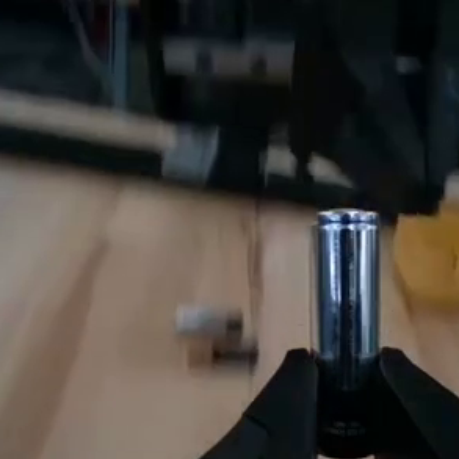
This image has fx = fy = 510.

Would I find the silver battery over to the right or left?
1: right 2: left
1
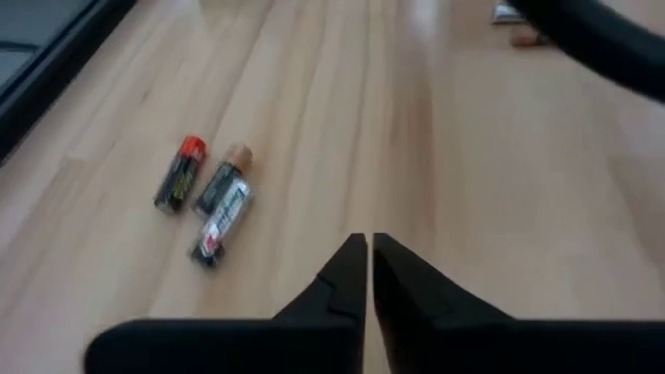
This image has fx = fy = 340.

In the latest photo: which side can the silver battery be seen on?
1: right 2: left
2
